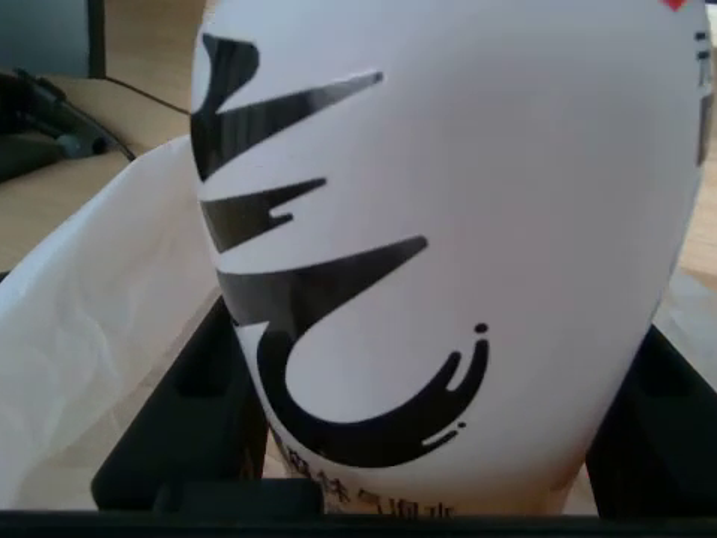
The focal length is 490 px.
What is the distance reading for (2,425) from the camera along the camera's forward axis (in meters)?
0.141

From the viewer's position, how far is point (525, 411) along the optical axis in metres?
0.068

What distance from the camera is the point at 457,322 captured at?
6.1 cm

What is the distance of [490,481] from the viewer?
74mm

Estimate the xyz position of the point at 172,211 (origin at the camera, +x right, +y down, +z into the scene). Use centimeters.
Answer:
(-6.8, -2.1, 18.3)

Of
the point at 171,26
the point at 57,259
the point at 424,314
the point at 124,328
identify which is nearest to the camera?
the point at 424,314

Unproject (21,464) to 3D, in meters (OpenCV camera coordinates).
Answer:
(-0.098, 0.057, 0.147)

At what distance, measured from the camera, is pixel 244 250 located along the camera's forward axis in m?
0.067

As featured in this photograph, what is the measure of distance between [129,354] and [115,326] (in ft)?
0.055

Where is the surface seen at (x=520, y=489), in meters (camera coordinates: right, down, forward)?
(0.026, 0.035, 0.077)

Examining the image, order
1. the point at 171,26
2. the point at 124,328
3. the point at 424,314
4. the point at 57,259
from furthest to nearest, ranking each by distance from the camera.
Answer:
1. the point at 171,26
2. the point at 124,328
3. the point at 57,259
4. the point at 424,314

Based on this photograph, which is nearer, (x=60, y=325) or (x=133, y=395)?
(x=60, y=325)

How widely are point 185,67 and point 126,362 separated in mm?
372

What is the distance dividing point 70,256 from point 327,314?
0.408 ft

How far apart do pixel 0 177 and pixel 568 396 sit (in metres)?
0.491

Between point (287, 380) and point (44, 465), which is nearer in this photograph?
point (287, 380)

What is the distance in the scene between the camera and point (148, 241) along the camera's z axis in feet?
0.591

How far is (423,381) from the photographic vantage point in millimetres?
64

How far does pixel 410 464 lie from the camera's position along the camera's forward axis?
0.071m

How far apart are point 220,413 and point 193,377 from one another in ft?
0.039

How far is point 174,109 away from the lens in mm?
492

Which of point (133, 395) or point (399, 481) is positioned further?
point (133, 395)

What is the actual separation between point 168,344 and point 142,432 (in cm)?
14.5
